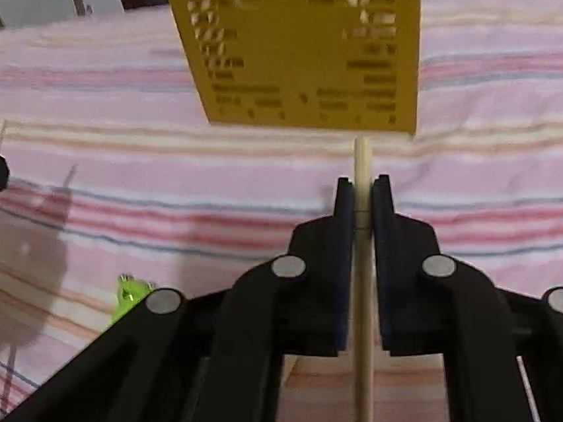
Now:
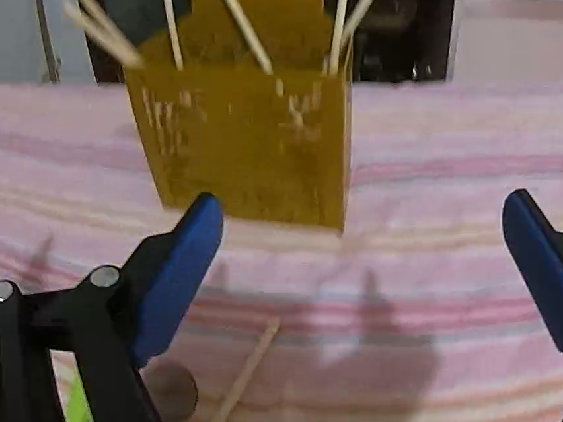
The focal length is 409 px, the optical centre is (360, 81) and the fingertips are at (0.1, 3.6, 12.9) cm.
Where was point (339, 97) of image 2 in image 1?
out of view
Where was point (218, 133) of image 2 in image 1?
[270, 26]
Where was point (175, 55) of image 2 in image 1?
out of view
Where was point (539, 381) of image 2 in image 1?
out of view
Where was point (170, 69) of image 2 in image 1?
out of view
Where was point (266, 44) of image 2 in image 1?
out of view
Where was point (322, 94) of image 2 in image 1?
out of view
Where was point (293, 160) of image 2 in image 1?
[359, 51]
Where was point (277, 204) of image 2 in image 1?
[340, 105]
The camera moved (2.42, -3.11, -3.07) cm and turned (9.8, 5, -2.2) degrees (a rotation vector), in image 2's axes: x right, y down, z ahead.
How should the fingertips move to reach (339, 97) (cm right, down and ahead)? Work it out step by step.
Same point in image 1: out of view, so can't triangulate
Depth ≈ 24.0 cm
Right of the camera = (x − centre x) × depth / focal length = (339 − 360) × 24.0 / 409 = -1.2 cm
Down from the camera = (y − centre y) × depth / focal length = (97 − 81) × 24.0 / 409 = 0.9 cm
From the fingertips = (right, down, depth) − fingertips = (-1.2, 0.9, 24.0) − (0.1, 3.6, 12.9) = (-1.3, -2.7, 11.1) cm
Would closing now pinch that exact spot? no
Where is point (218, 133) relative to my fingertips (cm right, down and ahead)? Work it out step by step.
Same point in image 1: (270, 26)
Lens distortion: too large to triangulate
Depth ≈ 25.6 cm
Right of the camera ≈ -9.4 cm
Down from the camera ≈ 3.5 cm
From the fingertips = (right, down, depth) − fingertips = (-9.4, 3.5, 25.6) − (0.1, 3.6, 12.9) = (-9.5, -0.1, 12.7) cm
Would closing now pinch that exact spot? no
